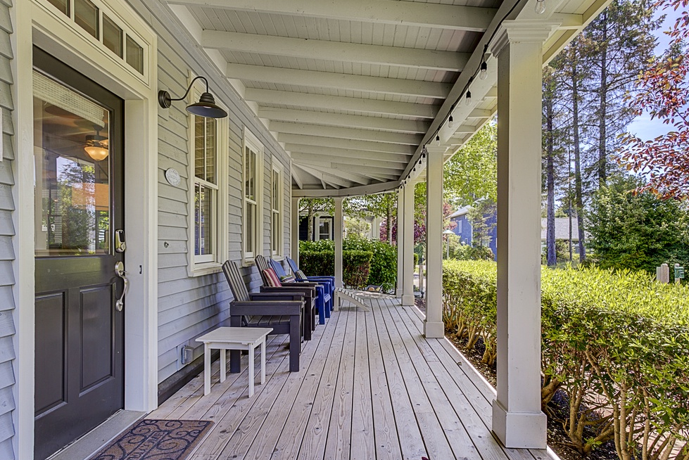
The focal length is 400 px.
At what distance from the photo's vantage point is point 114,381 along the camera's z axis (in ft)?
8.05

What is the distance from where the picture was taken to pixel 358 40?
336cm

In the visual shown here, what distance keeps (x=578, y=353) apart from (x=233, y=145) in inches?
144

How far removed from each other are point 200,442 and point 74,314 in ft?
3.24

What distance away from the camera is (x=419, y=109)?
4613mm

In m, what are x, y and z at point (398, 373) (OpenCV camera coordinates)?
(0.49, 1.31, 3.56)

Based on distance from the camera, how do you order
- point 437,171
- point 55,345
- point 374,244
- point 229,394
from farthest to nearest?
point 374,244
point 437,171
point 229,394
point 55,345

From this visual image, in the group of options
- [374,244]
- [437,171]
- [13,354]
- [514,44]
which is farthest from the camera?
[374,244]

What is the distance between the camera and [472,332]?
15.5ft

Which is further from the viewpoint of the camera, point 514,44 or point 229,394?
point 229,394

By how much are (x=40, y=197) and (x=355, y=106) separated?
3298mm

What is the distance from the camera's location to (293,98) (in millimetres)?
4651

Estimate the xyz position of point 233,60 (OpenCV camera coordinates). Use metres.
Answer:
(-1.09, -1.65, 3.97)

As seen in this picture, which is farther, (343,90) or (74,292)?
(343,90)

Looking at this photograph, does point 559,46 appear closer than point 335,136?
Yes

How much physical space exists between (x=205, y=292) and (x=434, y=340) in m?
2.84

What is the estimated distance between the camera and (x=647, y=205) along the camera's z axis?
1095cm

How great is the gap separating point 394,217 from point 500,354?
13.1m

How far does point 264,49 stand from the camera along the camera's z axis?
3.38 meters

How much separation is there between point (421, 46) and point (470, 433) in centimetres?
291

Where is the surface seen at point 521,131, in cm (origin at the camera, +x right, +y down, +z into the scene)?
(101, -56, 230)

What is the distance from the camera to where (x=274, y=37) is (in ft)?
11.1

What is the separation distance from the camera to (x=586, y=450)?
239 centimetres
